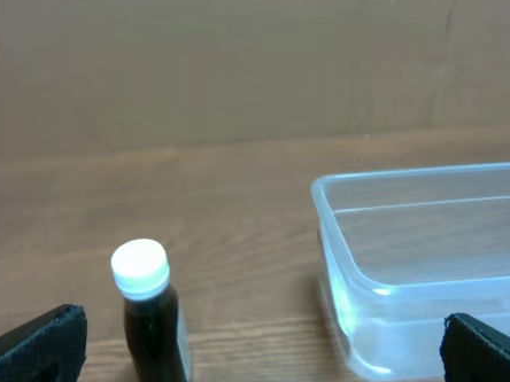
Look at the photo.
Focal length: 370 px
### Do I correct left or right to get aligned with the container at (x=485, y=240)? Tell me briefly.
Right!

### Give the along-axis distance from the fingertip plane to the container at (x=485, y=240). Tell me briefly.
The container at (x=485, y=240) is 9.7 inches ahead.

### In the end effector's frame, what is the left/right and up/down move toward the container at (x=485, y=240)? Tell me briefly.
Shift 8.8 inches right and 5.3 inches down.

